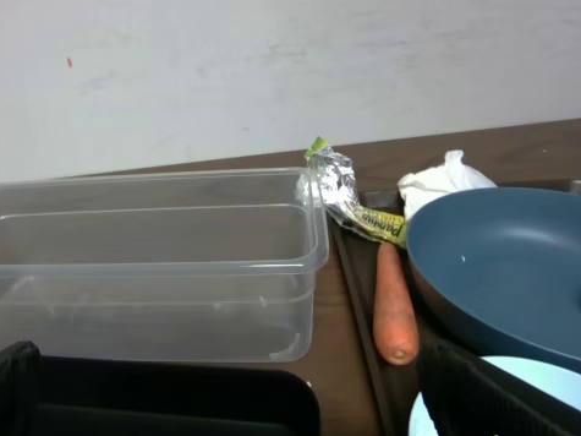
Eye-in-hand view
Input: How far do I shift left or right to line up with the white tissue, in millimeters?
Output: Just about 235 mm to the right.
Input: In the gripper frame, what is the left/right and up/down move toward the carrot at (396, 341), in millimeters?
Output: Move 107 mm to the right and 110 mm down.
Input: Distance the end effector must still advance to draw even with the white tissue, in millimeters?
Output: Something like 331 mm.
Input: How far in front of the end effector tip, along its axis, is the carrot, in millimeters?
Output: The carrot: 125 mm.
